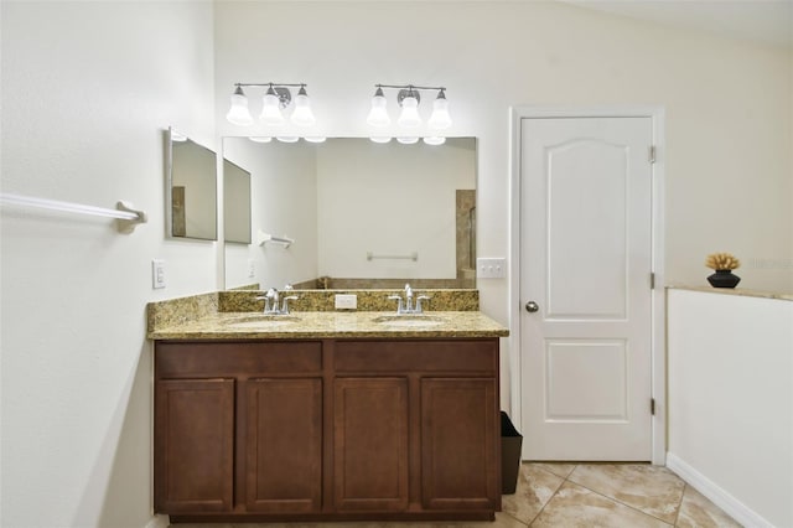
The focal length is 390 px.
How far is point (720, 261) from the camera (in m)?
1.969
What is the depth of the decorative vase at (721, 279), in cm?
195.7
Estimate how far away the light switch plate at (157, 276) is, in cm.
165.6
